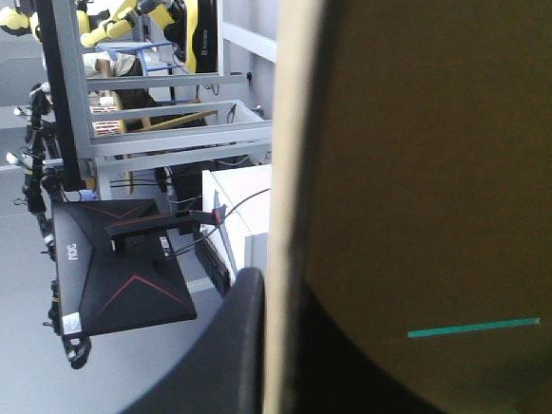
Which one is closer up, point (238, 150) or point (74, 317)? Reply in plain English. Answer: Pretty sure it's point (74, 317).
Guess how far point (145, 285) is from the lens. Reply in plain English. Answer: About 1.75 m.
At what distance from the camera does point (243, 275) appear? Reply in plain English. Answer: It's about 0.11 m away.
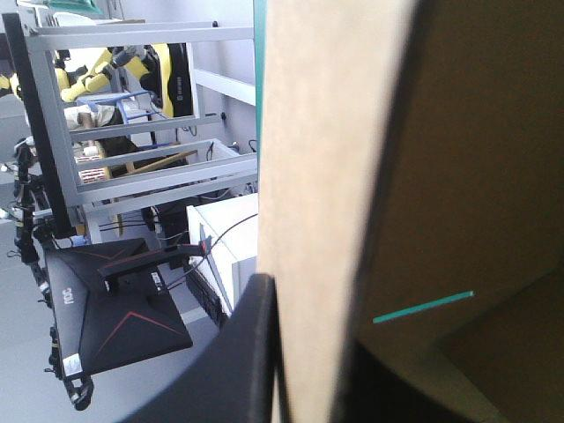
Which one is closer up, point (282, 310) or point (127, 352)? Reply in plain English. Answer: Pretty sure it's point (282, 310).
Guess how far point (43, 227) is from the lens. Reply in plain English. Answer: About 2.36 m.
At what distance from the camera does point (98, 317) appear? Reply in plain English. Answer: It's about 1.72 m away.
